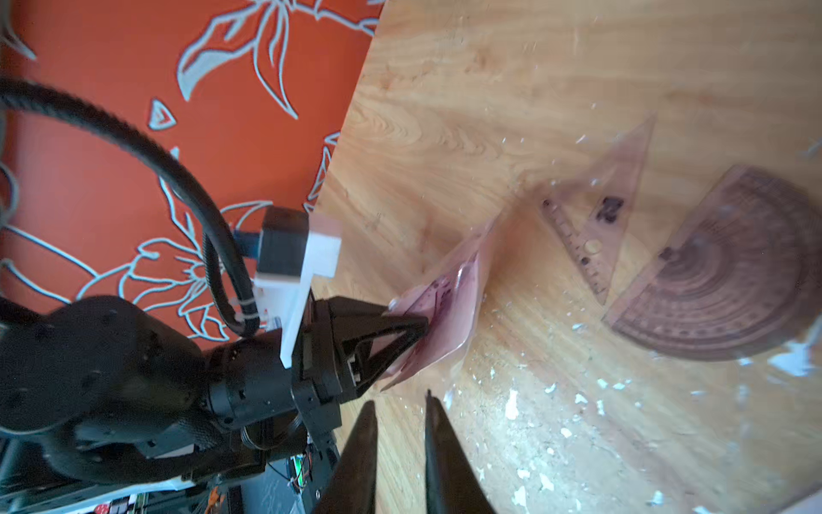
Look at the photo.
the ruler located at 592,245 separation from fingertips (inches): 6.6
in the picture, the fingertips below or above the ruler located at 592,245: below
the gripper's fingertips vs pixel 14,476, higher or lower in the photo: higher
